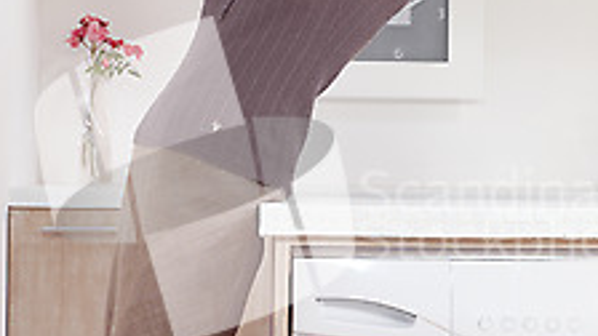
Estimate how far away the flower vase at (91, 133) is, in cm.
341.4
